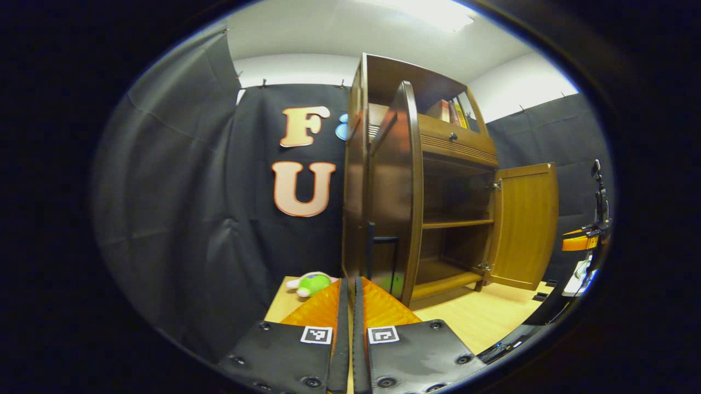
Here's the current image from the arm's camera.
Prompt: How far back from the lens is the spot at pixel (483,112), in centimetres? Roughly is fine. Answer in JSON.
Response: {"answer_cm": 97}

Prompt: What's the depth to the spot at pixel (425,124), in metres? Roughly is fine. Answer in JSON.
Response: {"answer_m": 0.47}

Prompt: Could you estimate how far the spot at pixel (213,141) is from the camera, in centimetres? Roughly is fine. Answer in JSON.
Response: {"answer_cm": 63}

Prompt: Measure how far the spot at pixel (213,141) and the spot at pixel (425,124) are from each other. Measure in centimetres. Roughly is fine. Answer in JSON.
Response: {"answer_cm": 93}

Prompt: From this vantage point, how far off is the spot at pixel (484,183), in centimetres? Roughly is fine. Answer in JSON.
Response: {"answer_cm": 60}

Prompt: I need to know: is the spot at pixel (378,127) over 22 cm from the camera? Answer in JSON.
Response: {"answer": true}

